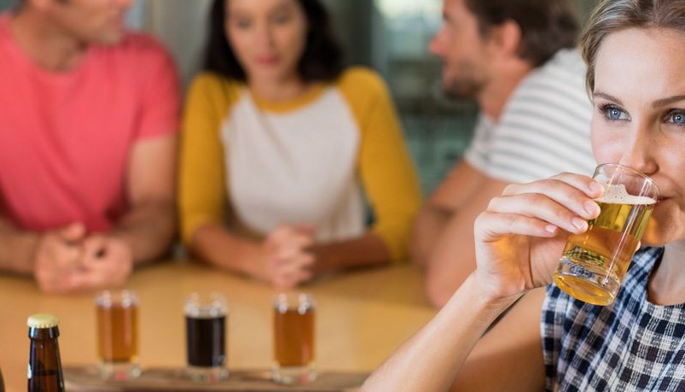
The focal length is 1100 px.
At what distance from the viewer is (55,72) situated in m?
2.80

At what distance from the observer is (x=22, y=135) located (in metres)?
2.76

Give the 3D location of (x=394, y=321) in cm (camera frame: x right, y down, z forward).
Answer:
(10, 24, 209)

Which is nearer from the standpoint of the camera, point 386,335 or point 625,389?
point 625,389

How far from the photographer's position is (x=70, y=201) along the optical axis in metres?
2.86

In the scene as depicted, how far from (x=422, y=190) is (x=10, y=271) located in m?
1.74

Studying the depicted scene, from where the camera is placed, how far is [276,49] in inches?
109

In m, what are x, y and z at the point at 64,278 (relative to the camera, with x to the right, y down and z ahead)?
(-0.58, 0.17, 2.28)

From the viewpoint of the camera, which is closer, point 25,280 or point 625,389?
point 625,389

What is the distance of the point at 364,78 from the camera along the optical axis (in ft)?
9.50

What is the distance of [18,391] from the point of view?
5.49ft

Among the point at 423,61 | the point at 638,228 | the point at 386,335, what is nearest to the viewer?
the point at 638,228

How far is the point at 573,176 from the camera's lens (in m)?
1.18

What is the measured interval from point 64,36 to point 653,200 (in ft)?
6.56

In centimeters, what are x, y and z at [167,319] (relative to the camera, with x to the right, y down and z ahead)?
(-34, 24, 212)

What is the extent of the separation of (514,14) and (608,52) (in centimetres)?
127

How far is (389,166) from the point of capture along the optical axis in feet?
9.20

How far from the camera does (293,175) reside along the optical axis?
9.38 ft

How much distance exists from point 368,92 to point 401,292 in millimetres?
724

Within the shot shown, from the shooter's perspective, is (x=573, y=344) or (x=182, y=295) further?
(x=182, y=295)

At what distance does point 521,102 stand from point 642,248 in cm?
87

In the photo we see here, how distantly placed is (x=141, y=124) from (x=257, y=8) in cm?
42

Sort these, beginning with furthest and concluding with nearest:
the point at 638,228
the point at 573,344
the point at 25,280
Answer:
1. the point at 25,280
2. the point at 573,344
3. the point at 638,228
